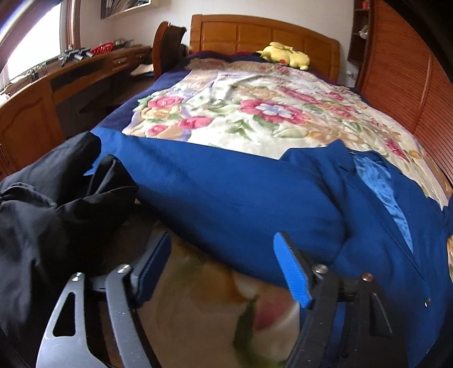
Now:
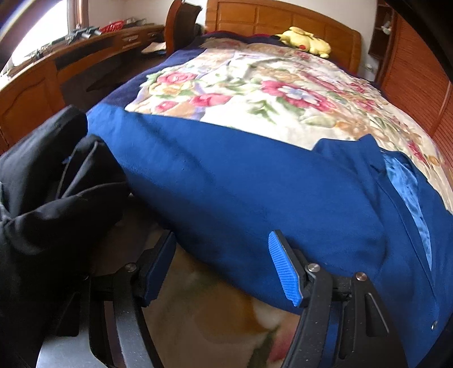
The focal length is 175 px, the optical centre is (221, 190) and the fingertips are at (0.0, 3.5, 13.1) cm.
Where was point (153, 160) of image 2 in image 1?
[151, 174]
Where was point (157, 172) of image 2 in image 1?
[154, 183]
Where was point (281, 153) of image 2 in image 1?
[253, 164]
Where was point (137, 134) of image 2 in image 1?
[136, 154]
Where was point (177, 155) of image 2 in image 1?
[170, 170]
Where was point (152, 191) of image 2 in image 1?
[152, 197]
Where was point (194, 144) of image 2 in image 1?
[183, 161]
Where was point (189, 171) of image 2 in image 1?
[180, 181]
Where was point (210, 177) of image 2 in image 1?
[197, 185]
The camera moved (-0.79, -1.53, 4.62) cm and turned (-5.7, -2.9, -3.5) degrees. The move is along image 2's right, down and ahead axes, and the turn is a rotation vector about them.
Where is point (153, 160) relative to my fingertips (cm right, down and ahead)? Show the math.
Same point in image 1: (151, 174)
Lens distortion: small
Corrected for the turn = (151, 174) rotated by (5.7, 2.9, 3.5) degrees = (162, 153)
Shift in x = 162 - 153 = 9 px, too small to triangulate
Depth ≈ 16.7 cm
Right of the camera ≈ -6.9 cm
Down from the camera ≈ -3.1 cm
Offset = (right, down, depth) - fingertips = (-6.9, -3.1, 16.7) - (0.0, 3.5, 13.1) = (-6.9, -6.6, 3.6) cm
Between the fingers? no
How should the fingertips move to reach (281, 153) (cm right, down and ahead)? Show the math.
Same point in image 1: (253, 164)
Lens distortion: too large to triangulate
Depth ≈ 15.6 cm
Right of the camera ≈ 5.6 cm
Down from the camera ≈ -3.5 cm
Offset = (right, down, depth) - fingertips = (5.6, -3.5, 15.6) - (0.0, 3.5, 13.1) = (5.6, -7.0, 2.5) cm
Between the fingers? no
